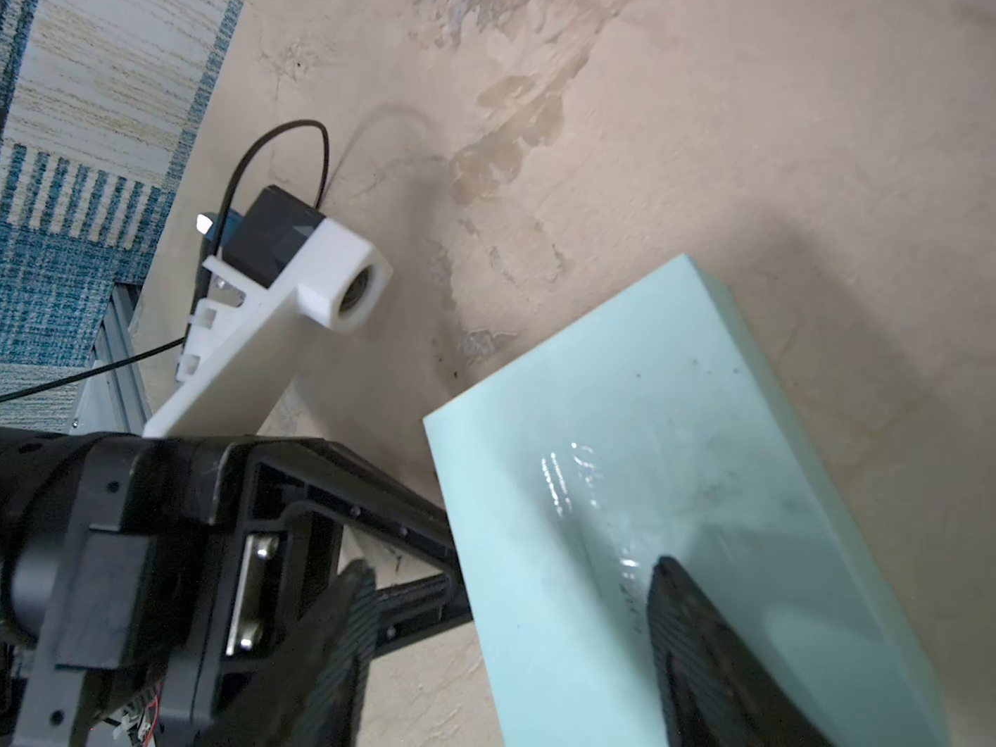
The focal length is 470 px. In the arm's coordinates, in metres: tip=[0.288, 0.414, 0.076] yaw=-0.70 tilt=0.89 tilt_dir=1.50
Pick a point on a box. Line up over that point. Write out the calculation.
Box: at (610, 452)
Where the gripper would land: (574, 563)
Error right in the picture ≈ 0.011 m
Error up in the picture ≈ 0.025 m
Picture right, in the arm's axes = (cos(yaw), sin(yaw)) = (cos(-0.70), sin(-0.70)) = (0.765, -0.644)
Picture up, in the arm's axes = (-sin(yaw), cos(yaw)) = (0.644, 0.765)
Move = error right × picture right + error up × picture up = 0.011 × (0.765, -0.644) + 0.025 × (0.644, 0.765) = (0.025, 0.012) m
Goal = tip + move = (0.288, 0.414) + (0.025, 0.012) = (0.313, 0.426) m
Distance to move = √(0.025² + 0.012²) = 0.028 m
Lined up to begin with (within 0.02 m)? 0.028 ≥ 0.02, so no
